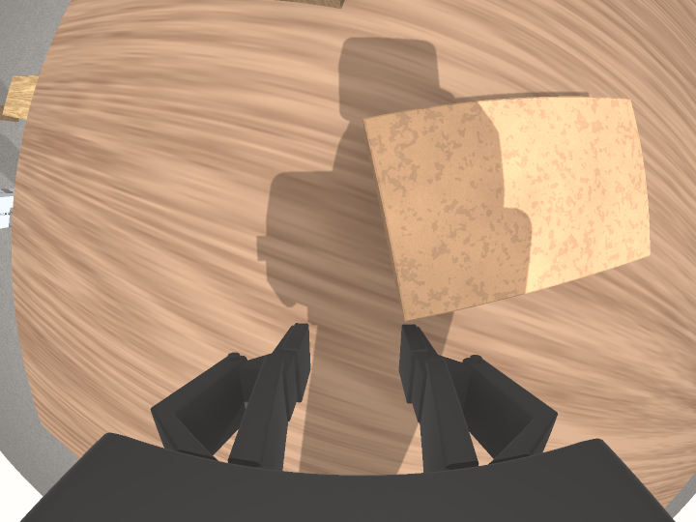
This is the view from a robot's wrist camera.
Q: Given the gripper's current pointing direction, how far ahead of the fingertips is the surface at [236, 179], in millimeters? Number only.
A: 34
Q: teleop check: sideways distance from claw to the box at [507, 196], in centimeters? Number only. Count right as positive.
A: 6.3
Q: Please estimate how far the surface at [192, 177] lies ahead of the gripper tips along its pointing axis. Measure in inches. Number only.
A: 1.4
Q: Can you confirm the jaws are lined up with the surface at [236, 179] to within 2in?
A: No.
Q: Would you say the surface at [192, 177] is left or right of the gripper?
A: left
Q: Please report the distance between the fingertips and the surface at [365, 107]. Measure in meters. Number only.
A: 0.125
